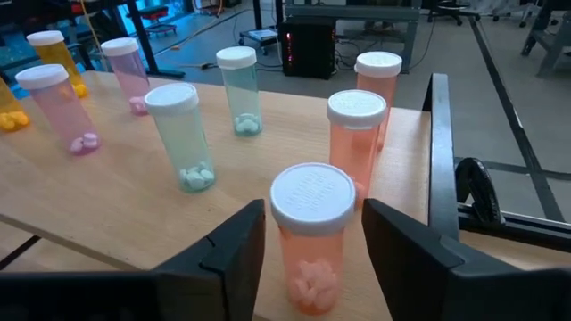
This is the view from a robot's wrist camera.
**Looking at the gripper, is the pale teal medicine bottle at pixel (171, 101) off to its left or its right?**
The answer is left.

**How far ahead of the fingertips is the pink bottle at pixel (45, 79), measured along the gripper's pointing direction?**
9.3 centimetres ahead.

**In the gripper's own frame, where vertically is the pink bottle at pixel (45, 79) compared with the gripper's line of pointing?**
Target offset 4.0 centimetres up.

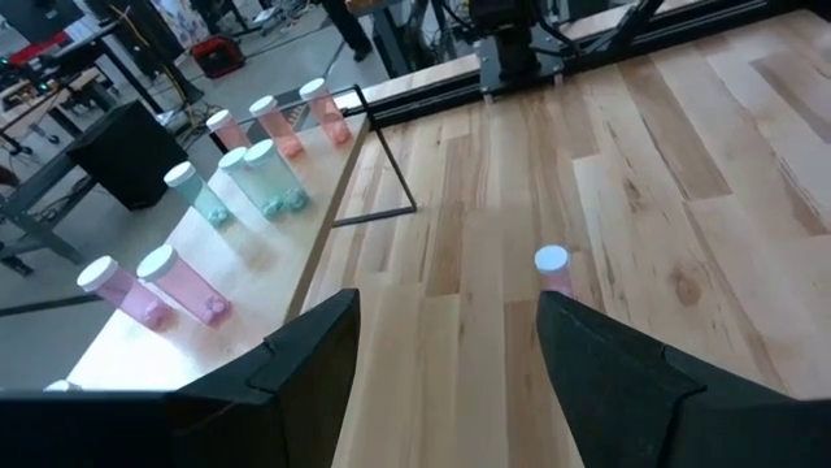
**Looking at the gripper, is the pink bottle at pixel (162, 271) off to its left or its right?**
The answer is left.

**How far ahead of the fingertips is the pink bottle at pixel (162, 271), measured along the gripper's pointing direction?**
15.5 centimetres ahead.

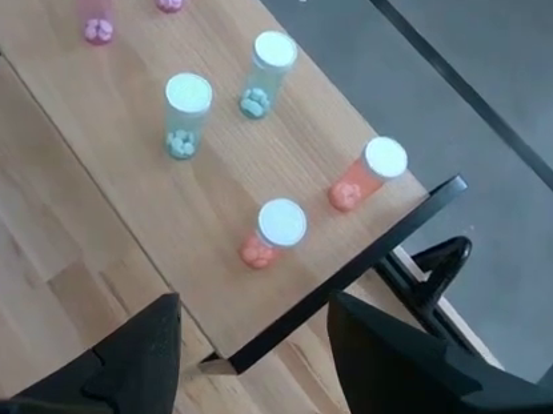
**Looking at the gripper, is the white cap at pixel (281, 213) off to its left or its right?**
The answer is right.

**How far ahead of the fingertips is the pink bottle at pixel (379, 167), measured along the gripper's pointing direction?**
15.3 centimetres ahead.

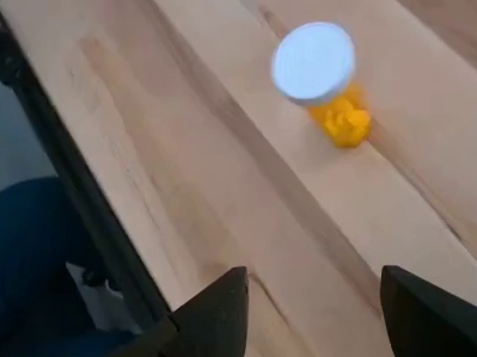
**How far ahead of the fingertips is the white cap at pixel (315, 60), measured along the gripper's pointing direction?**
3.7 centimetres ahead.

